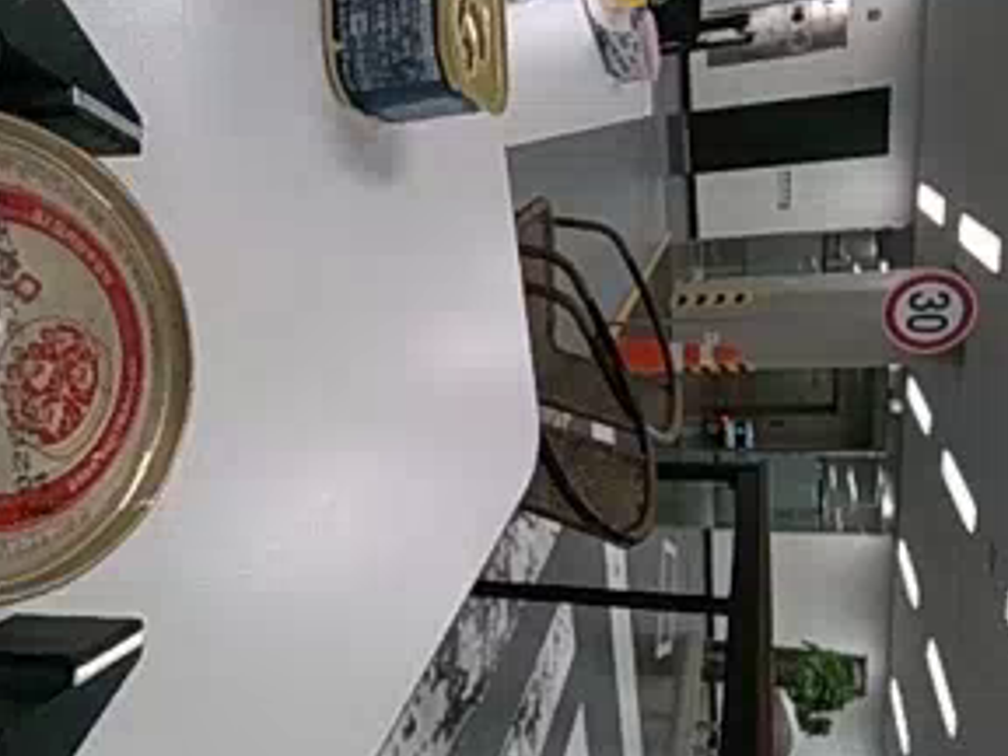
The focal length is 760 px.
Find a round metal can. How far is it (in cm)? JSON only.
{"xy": [92, 376], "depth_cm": 13.6}
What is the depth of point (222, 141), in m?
0.210
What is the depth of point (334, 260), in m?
0.265
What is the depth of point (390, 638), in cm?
29.9
